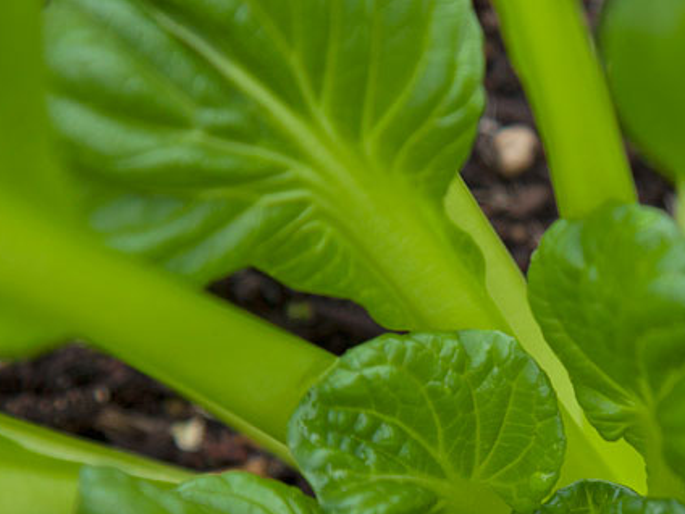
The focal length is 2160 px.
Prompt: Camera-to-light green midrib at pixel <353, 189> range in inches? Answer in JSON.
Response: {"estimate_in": 12.2}

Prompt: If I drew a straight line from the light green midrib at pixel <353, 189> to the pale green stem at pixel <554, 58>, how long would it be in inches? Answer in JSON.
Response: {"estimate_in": 1.6}

